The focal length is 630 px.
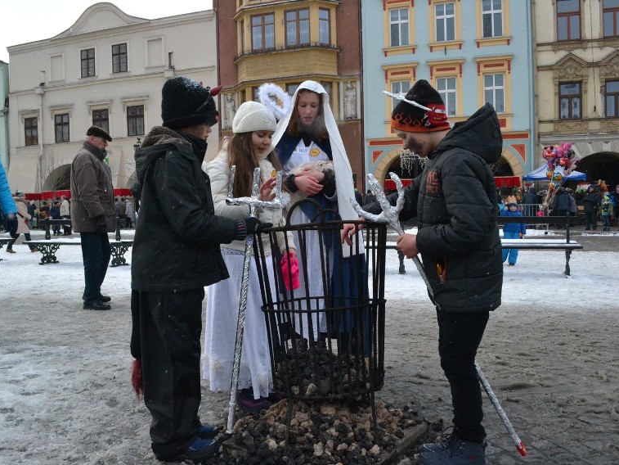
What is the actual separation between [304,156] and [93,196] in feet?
12.4

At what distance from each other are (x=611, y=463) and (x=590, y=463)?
0.09m

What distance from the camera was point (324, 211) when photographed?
2.87 m

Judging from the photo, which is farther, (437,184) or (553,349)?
(553,349)

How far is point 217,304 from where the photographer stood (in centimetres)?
355

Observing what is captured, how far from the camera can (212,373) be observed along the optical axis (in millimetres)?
3587

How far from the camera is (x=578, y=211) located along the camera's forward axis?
81.8ft

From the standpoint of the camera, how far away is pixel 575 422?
3.35m

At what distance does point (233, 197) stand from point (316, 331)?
1.02 meters

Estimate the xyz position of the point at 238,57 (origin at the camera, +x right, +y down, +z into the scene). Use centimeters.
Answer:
(-334, -819, 2943)

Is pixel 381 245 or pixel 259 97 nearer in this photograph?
pixel 381 245

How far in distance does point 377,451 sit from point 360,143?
26.3 metres

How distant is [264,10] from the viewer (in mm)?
28615

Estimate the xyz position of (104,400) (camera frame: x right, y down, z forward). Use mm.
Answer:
(-1218, 997, 3700)

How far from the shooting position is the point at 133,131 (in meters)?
33.0

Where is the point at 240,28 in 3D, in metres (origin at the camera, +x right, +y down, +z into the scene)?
(-3.27, -9.69, 29.79)

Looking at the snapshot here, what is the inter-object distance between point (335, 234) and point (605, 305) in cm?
473

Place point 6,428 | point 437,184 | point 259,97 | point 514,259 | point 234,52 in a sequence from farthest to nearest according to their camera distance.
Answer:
point 234,52
point 514,259
point 259,97
point 6,428
point 437,184

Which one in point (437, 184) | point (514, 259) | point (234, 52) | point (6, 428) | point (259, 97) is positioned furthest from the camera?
point (234, 52)

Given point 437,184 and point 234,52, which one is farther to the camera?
point 234,52

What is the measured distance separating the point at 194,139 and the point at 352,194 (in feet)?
3.68

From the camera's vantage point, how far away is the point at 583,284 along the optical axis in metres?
8.41

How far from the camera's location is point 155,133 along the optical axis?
114 inches
